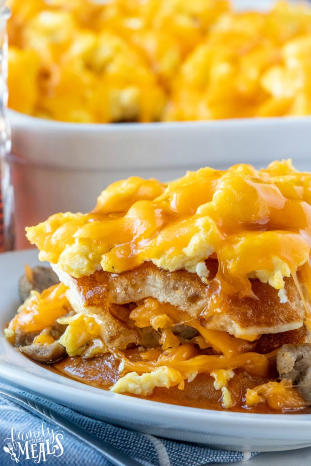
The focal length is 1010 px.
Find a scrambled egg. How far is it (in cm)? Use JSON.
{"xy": [149, 382], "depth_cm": 38.0}
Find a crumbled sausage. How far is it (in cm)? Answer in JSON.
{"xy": [44, 352], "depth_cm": 40.8}
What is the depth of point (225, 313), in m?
0.382
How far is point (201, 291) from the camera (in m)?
0.389
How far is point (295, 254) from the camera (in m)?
0.380
